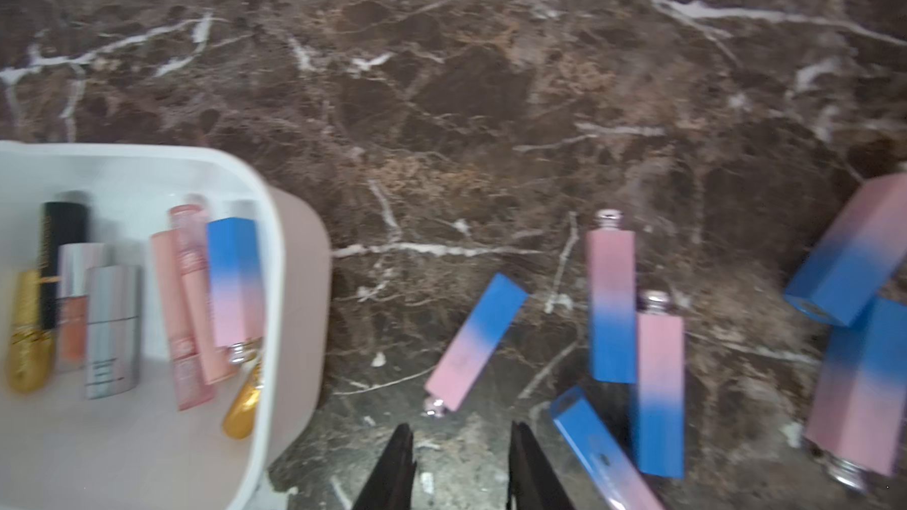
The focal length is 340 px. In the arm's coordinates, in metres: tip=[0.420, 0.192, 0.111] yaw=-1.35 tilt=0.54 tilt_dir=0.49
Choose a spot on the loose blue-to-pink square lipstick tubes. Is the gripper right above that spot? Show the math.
Loose blue-to-pink square lipstick tubes: at (477, 341)
Going straight down, the gripper lands at: (485, 334)
Gap right in the image ≈ -0.005 m
Gap up in the image ≈ -0.004 m
Image right, in the arm's axes = (cos(yaw), sin(yaw)) = (cos(-1.35), sin(-1.35)) = (0.219, -0.976)
Image up, in the arm's axes = (-sin(yaw), cos(yaw)) = (0.976, 0.219)
Move = gap right * image right + gap up * image up = -0.005 * (0.219, -0.976) + (-0.004) * (0.976, 0.219) = (-0.005, 0.004) m
Goal = tip + move = (0.420, 0.192) + (-0.005, 0.004) = (0.415, 0.196) m
Length of the move = sqrt((-0.005)^2 + 0.004^2) = 0.006 m
Lined up (within 0.02 m)? 0.006 < 0.02, so yes
